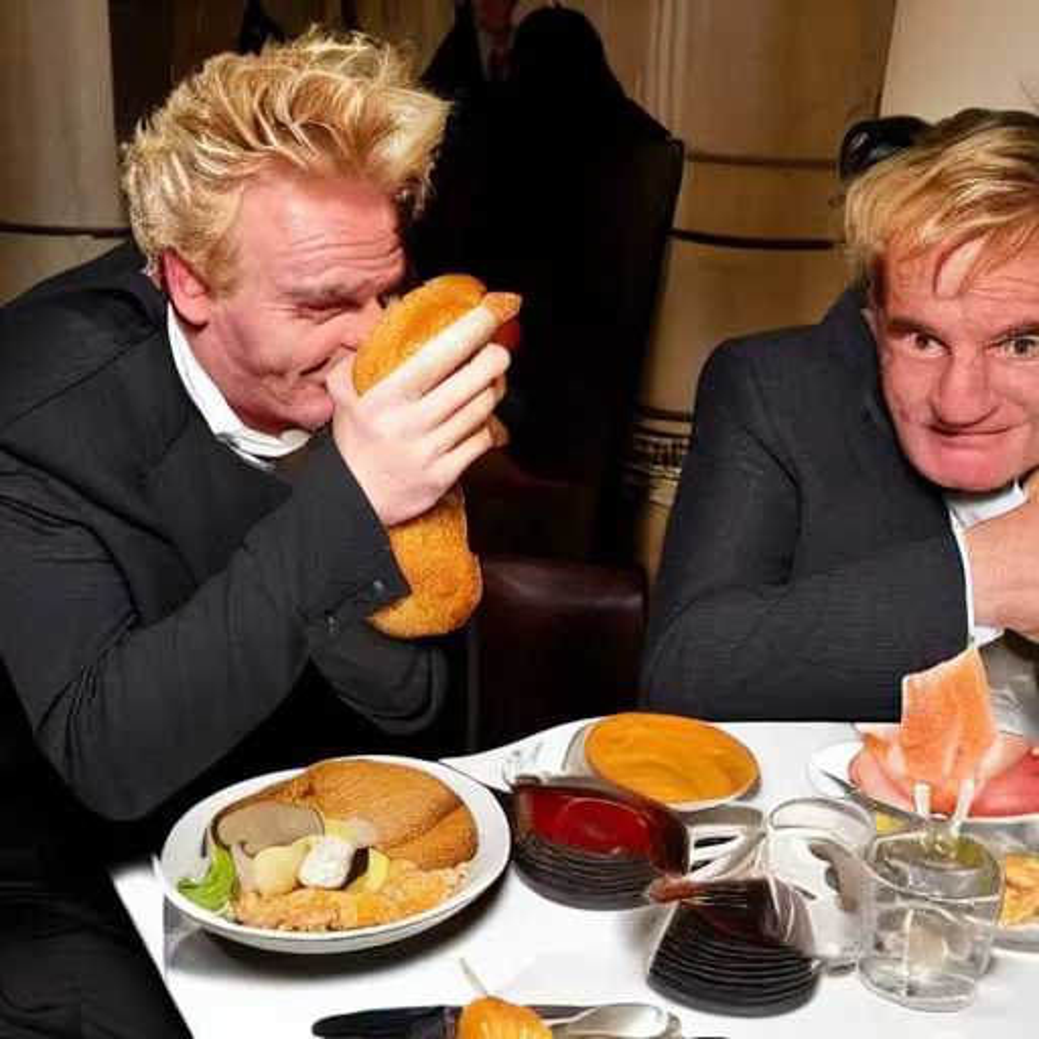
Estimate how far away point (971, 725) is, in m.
1.312
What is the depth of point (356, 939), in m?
1.229
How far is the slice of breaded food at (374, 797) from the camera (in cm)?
128.5
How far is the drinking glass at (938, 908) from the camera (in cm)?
116.6
